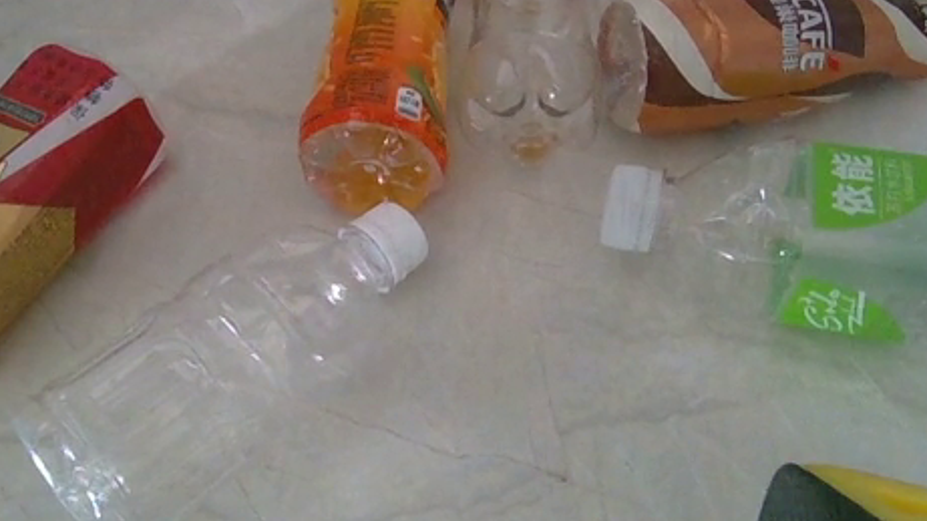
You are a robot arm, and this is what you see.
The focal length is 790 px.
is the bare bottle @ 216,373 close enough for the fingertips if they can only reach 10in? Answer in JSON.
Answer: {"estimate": true}
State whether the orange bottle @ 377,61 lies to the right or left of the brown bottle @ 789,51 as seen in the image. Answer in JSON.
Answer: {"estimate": "left"}
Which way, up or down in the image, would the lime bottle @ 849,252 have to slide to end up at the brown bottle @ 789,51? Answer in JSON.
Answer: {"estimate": "up"}
